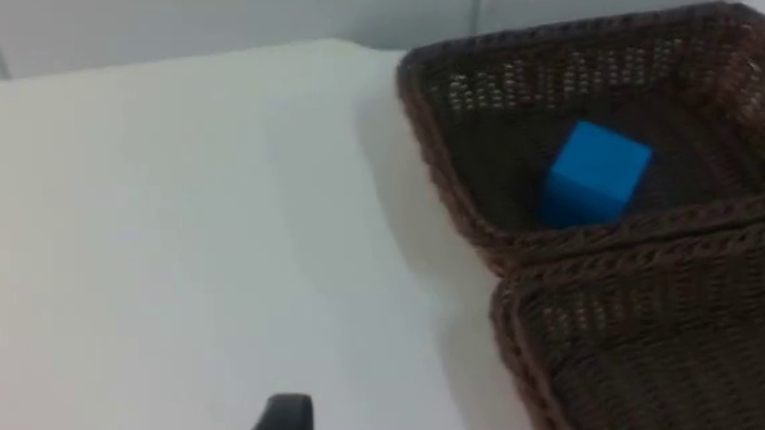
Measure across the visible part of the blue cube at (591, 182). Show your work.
True span ≈ 5.0 cm
Edge pixels: (553, 164), (628, 201)
Span in the image = √((628 - 553)² + (201 - 164)²) = 84 px
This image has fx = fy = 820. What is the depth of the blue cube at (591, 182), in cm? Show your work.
Depth = focal length × true span / span in the image = 820 × 5.0 / 84 = 48.8 cm
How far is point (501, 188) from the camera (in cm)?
57.6
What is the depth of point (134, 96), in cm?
65.4
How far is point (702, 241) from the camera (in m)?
0.487
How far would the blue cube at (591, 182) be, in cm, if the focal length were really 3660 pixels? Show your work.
Depth = focal length × true span / span in the image = 3660 × 5.0 / 84 = 217.9 cm
